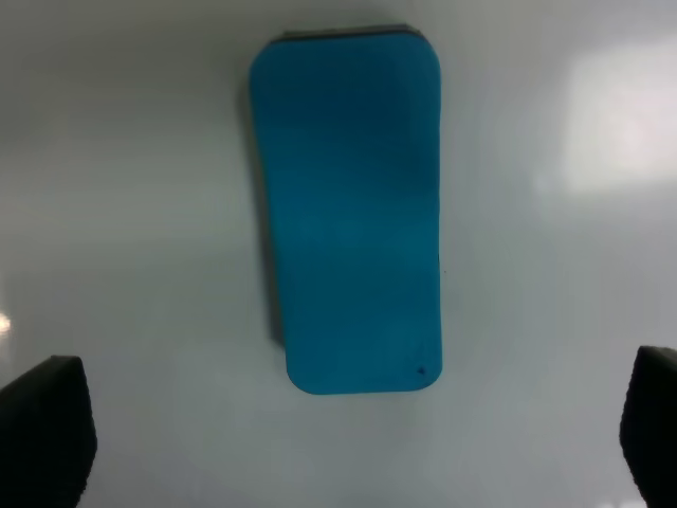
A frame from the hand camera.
Compute the depth of the spot at pixel (x=450, y=359) in camera coordinates. A rough figure will do. Tell me briefly. -> About 22 cm from the camera.
When you look at this picture and think about how far things are from the camera, which would you say is nearer, the spot at pixel (x=506, y=289) or the eraser located at (x=348, y=213)? Tell me briefly. -> The eraser located at (x=348, y=213).
At what distance from the camera does the spot at pixel (x=497, y=77) appear? A rough figure will do. Tell me briefly. -> 19 cm, roughly.
how far away is the spot at pixel (x=435, y=47) from the camera in this shot
A rough figure will do. Tell me briefly. -> 18 cm or so.
Say the depth of the spot at pixel (x=412, y=295). A rough figure will do. Answer in a sentence. -> It's 20 cm away.
